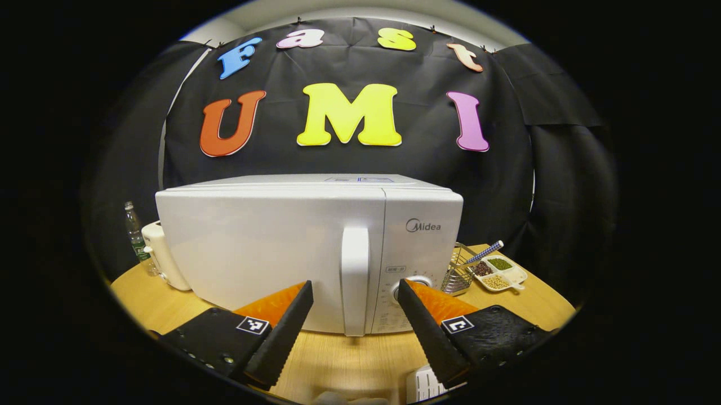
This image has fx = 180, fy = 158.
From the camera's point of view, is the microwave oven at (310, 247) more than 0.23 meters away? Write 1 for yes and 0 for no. 0
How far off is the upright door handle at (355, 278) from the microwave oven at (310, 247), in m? approx 0.048 meters
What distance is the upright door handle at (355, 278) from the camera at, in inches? It's 5.0 inches away.
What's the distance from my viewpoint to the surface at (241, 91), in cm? Depth: 45.3 centimeters.
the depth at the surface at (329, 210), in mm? Looks like 137 millimeters.
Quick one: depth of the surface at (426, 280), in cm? Roughly 15.5 centimeters from the viewpoint.
